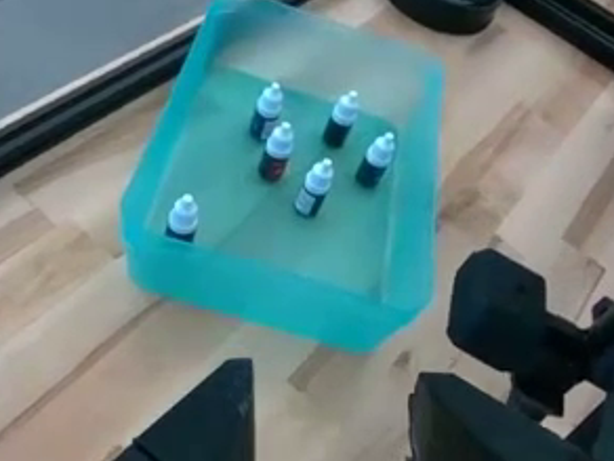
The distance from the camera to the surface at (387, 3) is 60.1 centimetres.
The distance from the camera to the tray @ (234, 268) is 36.3 centimetres.
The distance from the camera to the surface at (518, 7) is 65.0 centimetres.
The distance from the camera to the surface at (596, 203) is 52.8 centimetres.
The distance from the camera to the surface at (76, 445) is 33.1 centimetres.
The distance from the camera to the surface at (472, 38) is 60.1 centimetres.
